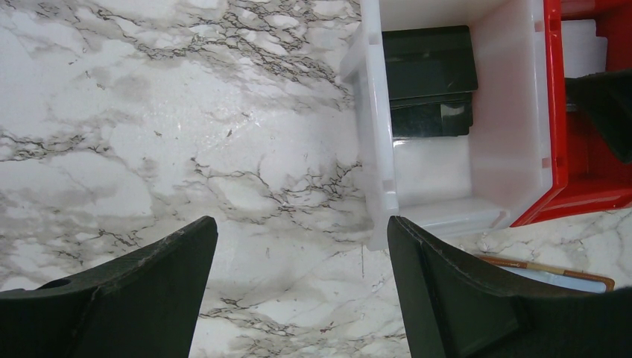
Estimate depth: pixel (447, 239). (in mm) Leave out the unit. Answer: 294
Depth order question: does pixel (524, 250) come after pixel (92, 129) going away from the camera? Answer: yep
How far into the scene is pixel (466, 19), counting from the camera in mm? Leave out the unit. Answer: 248
